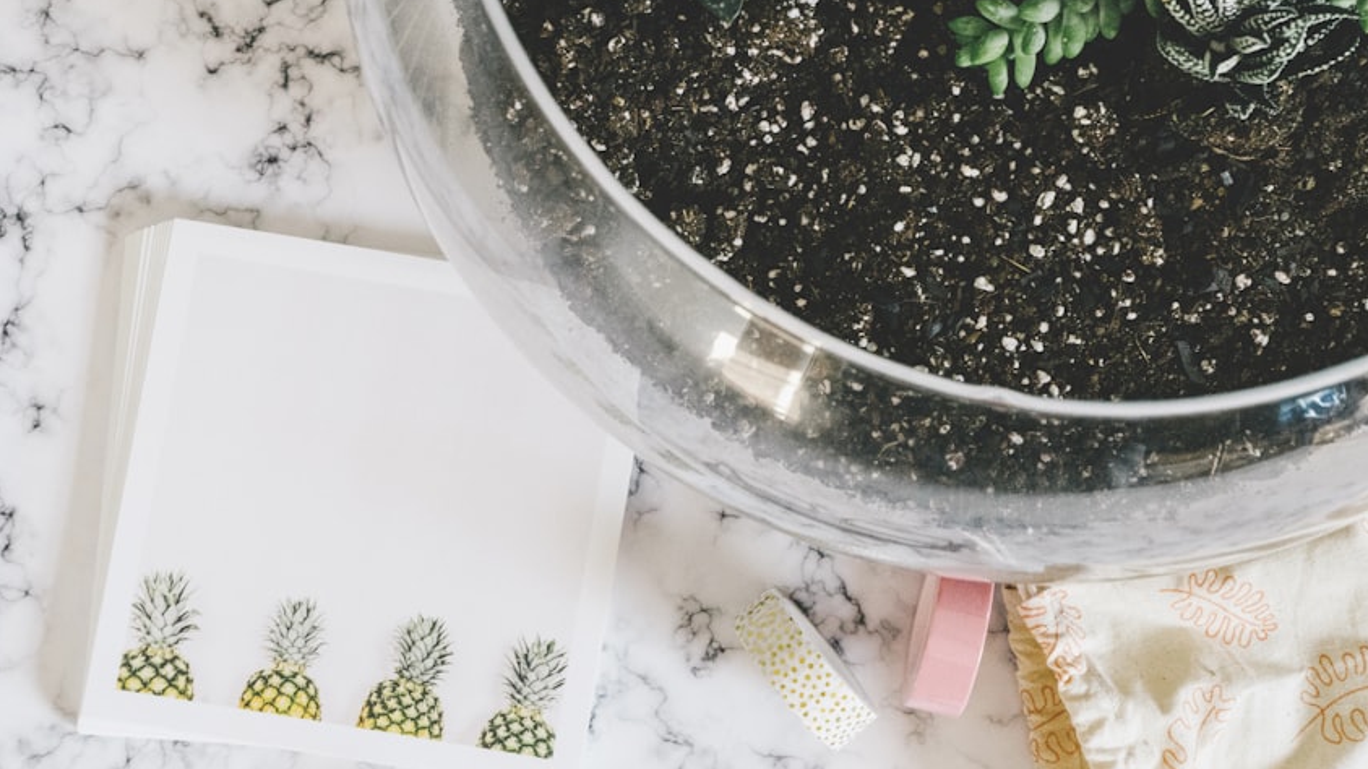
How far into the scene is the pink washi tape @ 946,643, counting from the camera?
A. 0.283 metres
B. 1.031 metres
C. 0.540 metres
C
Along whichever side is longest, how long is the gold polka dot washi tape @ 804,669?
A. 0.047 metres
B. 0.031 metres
A
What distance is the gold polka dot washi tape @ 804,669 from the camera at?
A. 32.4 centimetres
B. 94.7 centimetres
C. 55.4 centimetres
C
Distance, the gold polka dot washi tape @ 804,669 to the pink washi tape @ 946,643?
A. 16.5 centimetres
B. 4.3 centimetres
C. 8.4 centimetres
B
